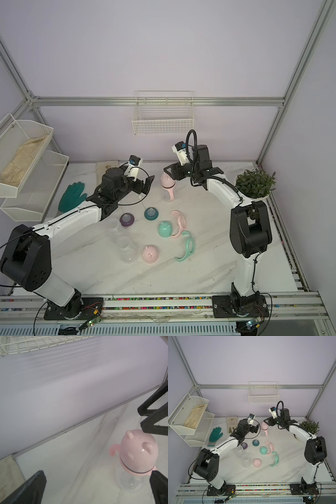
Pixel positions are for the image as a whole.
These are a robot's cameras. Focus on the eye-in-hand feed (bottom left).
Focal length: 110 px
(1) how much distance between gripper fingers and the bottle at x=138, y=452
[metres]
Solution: approx 0.102 metres
